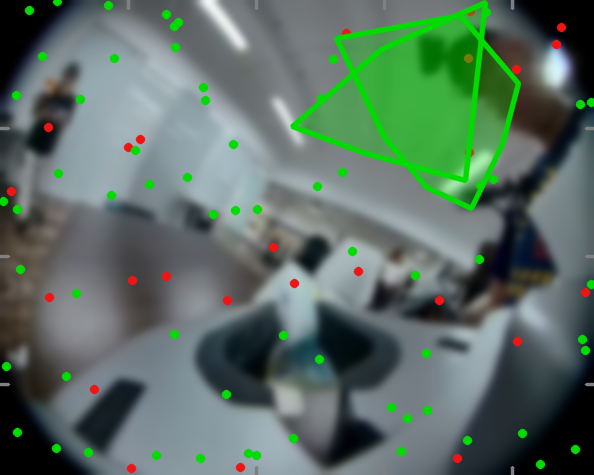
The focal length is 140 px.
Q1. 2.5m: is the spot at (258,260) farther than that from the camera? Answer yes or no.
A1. Yes.

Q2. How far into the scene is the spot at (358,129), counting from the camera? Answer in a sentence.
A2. The camera depth at the spot at (358,129) is 2.58m.

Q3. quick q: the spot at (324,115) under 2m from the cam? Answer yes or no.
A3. No.

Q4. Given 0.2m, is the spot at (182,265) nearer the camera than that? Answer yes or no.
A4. No.

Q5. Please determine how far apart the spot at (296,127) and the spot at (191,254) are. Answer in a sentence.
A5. From the spot at (296,127) to the spot at (191,254) it is 2.87m.

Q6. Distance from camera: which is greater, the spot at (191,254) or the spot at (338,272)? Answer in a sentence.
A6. Of the spot at (191,254) and the spot at (338,272), the more distant from the viewpoint is the spot at (191,254).

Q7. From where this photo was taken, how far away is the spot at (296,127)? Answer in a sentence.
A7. The distance from the camera to the spot at (296,127) comes out to 2.33m.

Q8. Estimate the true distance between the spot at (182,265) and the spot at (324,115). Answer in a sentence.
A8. Going straight from the spot at (182,265) to the spot at (324,115) covers 3.79m.

